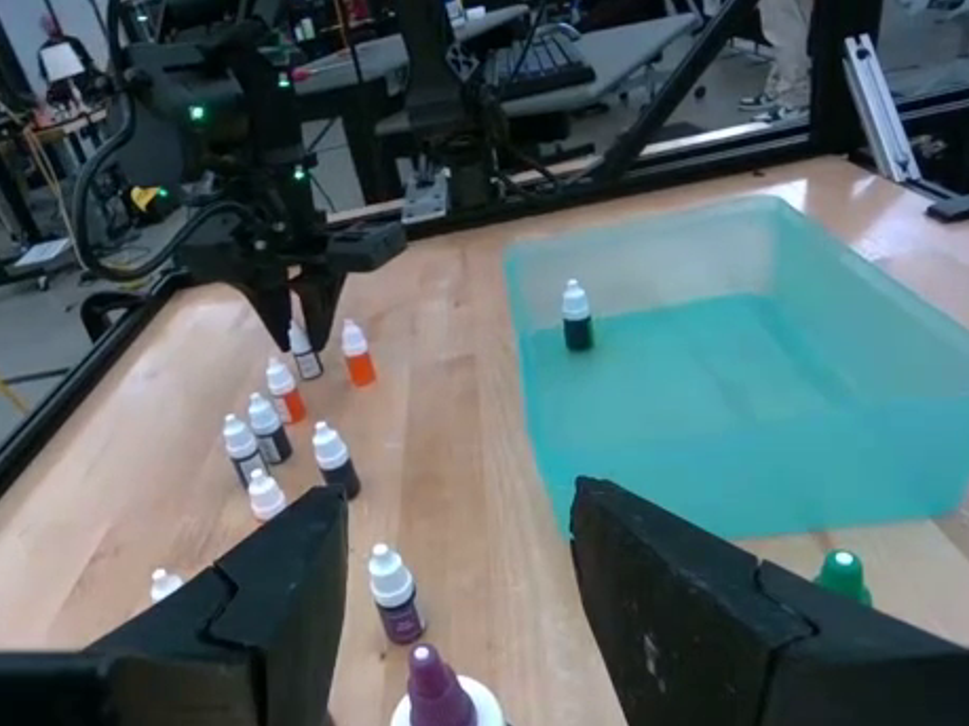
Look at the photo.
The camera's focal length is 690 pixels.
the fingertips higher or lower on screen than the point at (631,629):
higher
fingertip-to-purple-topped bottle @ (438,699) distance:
0.061 metres
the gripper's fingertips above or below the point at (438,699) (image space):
above
